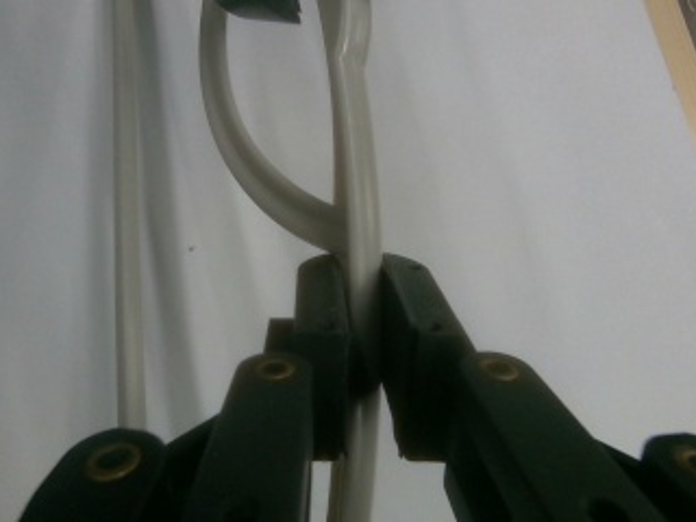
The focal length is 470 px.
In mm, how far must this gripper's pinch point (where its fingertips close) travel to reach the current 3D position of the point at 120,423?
110

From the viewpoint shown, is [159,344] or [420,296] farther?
[159,344]

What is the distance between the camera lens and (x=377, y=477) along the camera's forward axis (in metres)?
0.206

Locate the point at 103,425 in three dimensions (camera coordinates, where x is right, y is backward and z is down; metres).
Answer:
(-0.087, -0.162, 0.059)

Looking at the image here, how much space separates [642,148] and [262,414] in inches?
14.25

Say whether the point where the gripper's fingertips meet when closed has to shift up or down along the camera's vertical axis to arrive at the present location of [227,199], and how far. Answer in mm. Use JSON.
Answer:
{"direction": "up", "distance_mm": 33}

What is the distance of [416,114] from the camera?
252mm

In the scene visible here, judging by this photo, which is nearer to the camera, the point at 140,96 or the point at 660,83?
the point at 140,96

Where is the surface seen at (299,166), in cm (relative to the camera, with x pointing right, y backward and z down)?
(-2.3, -21.5, -4.3)

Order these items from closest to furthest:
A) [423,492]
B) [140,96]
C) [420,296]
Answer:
[420,296]
[140,96]
[423,492]

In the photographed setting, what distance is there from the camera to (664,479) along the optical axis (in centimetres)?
5.6

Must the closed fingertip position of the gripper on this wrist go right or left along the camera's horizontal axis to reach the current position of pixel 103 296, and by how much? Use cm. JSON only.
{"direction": "left", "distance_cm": 9.2}

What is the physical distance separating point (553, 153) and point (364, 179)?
9.42 inches

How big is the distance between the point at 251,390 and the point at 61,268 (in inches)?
5.41

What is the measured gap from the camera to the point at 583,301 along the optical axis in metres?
0.284

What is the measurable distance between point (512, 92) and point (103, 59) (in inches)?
8.77

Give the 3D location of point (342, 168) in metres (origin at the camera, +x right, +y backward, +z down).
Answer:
(-0.001, -0.095, -0.019)

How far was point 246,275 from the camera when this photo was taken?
0.643ft

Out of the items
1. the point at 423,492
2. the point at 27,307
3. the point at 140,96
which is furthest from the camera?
the point at 423,492

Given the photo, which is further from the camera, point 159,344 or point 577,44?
point 577,44

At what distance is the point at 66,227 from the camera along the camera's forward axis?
16.8 cm

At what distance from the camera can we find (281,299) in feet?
0.660

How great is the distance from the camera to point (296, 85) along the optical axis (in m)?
0.222

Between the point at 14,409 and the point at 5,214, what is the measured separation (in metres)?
0.068

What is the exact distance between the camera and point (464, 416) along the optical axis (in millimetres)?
67

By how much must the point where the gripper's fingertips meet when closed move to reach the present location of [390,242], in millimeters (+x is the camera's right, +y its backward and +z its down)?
(19, -118, -15)
